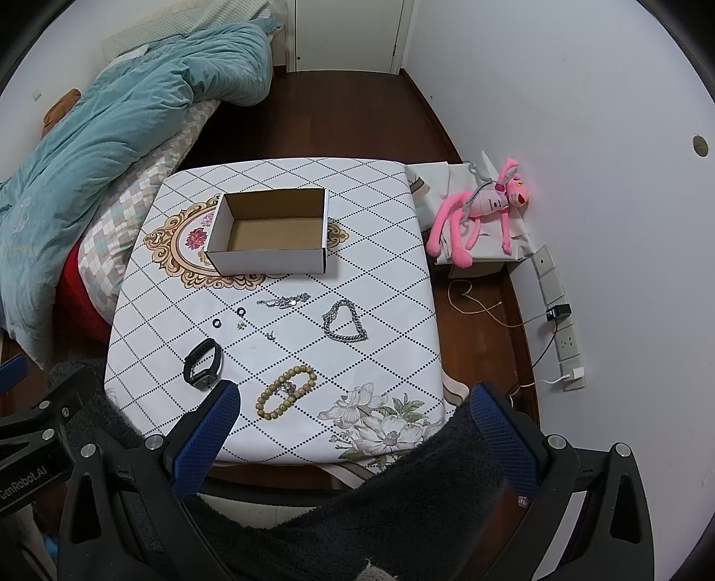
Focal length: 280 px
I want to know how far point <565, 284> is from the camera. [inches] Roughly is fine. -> 25 inches
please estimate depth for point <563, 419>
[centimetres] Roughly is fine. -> 60 centimetres
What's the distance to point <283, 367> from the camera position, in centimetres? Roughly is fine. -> 38 centimetres
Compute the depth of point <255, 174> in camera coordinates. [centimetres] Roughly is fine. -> 51 centimetres
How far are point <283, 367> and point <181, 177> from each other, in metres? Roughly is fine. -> 0.51 metres
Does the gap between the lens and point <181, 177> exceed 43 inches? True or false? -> False
